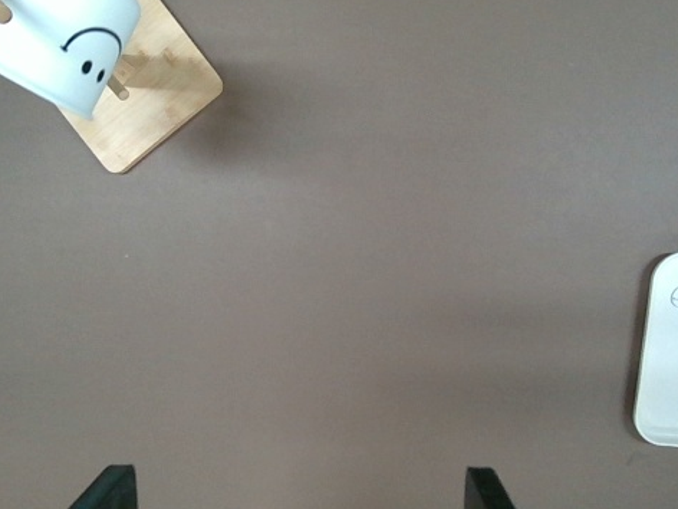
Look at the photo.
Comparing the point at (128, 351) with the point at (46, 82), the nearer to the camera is the point at (46, 82).
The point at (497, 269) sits 0.626m from the camera.
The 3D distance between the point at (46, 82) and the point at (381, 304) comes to 0.397m.
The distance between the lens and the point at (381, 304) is 0.629m.
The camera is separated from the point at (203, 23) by 0.619m.
